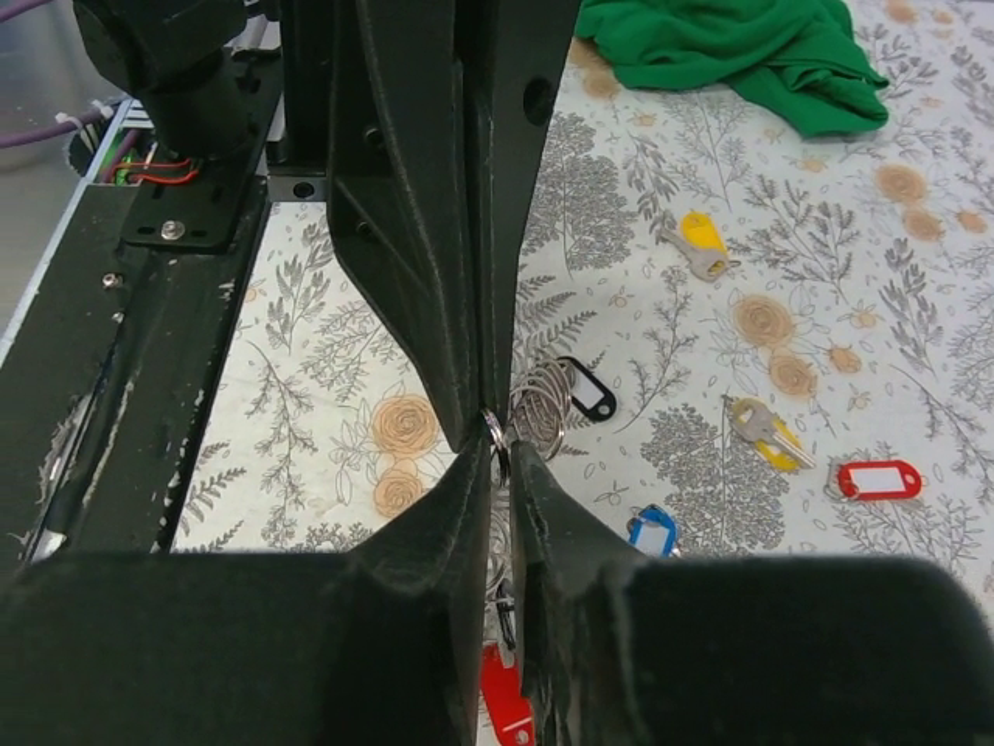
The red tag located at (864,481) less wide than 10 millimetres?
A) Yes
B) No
B
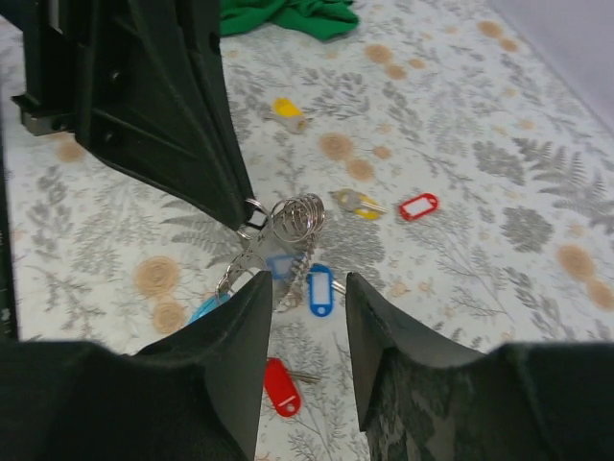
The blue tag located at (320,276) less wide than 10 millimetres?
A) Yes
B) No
B
